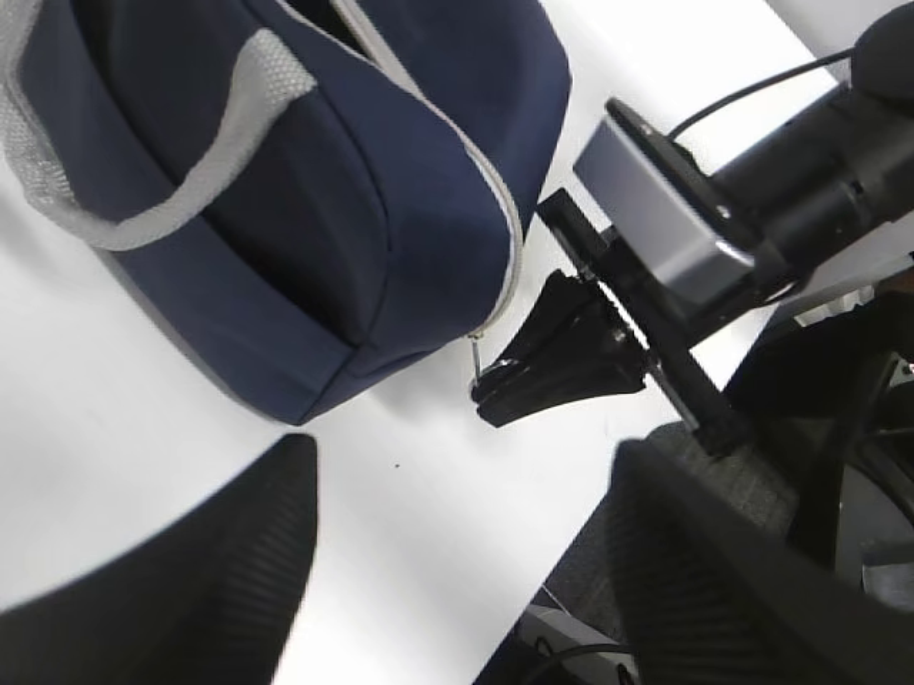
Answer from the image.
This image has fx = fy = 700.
In the image, to point at the bag at 329,214, up or down for the end effector?
Answer:
up
Compute the distance along the gripper's forward axis from the finger tips to the bag at 329,214. Measure in meters.
Answer:
0.099
If I wanted my jaws lined up with the bag at 329,214, how far would I slide sideways? Measure in meters.
Answer:
left by 0.040
